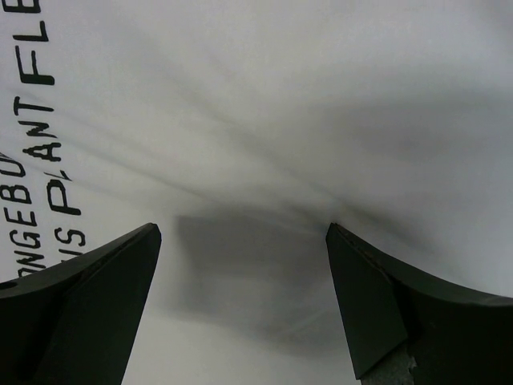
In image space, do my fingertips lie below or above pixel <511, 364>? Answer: above
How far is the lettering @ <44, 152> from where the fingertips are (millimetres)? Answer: 115
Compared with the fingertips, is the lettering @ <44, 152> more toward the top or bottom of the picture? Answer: top
